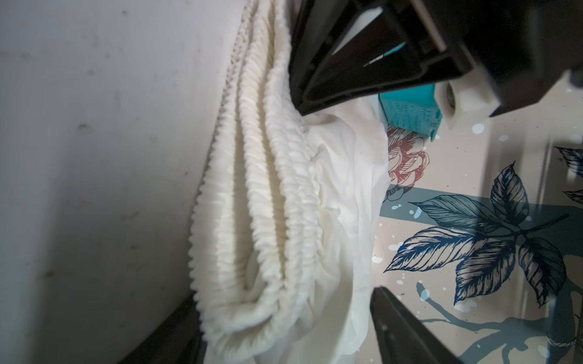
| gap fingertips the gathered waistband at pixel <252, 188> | 53 millimeters |
